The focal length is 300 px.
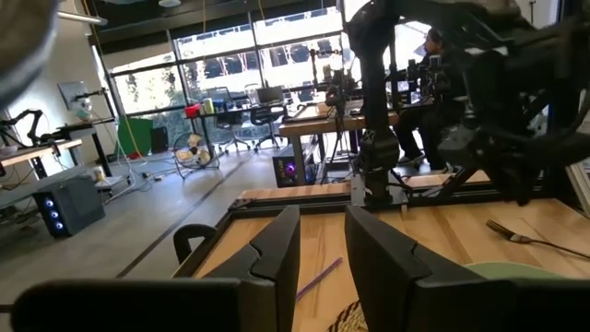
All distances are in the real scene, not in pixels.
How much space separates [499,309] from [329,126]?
74.39 inches

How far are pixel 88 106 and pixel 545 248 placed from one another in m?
4.87

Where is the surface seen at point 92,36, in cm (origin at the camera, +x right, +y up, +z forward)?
(-325.6, 211.1, 470.5)

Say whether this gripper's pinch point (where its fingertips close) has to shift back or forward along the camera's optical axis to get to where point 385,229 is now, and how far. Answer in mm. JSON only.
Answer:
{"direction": "back", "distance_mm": 26}

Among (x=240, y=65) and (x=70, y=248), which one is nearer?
(x=70, y=248)

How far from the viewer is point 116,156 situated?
4787 millimetres

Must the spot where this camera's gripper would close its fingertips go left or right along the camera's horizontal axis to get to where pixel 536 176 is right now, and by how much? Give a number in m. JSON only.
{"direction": "right", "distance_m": 0.274}

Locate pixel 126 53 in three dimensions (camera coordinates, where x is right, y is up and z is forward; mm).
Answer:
(-2784, 1880, 4840)

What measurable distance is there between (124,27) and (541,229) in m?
5.82

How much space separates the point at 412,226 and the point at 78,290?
64.4 centimetres

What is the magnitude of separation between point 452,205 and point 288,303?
2.260ft

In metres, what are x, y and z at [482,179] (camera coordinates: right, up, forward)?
(0.455, -0.026, 0.726)

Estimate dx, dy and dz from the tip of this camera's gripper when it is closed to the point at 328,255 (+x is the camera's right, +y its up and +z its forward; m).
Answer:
(0.050, -0.146, 0.455)

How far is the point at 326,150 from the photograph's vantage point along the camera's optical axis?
3.12 m

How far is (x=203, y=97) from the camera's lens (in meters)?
4.80

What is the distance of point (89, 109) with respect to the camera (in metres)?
4.01

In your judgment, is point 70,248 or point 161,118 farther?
point 161,118

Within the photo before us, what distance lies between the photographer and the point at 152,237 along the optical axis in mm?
2796

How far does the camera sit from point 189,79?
15.672ft

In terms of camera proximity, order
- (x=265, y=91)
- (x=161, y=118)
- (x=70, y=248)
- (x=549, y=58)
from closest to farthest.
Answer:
(x=549, y=58), (x=70, y=248), (x=265, y=91), (x=161, y=118)

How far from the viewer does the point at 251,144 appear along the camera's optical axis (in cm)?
481.9

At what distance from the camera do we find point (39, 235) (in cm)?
325.7

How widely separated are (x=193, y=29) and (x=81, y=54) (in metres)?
1.74

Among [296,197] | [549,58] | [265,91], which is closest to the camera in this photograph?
[549,58]

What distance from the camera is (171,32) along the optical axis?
4678mm

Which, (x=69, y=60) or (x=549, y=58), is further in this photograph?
(x=69, y=60)

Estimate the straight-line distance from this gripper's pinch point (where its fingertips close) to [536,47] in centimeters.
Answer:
36.9
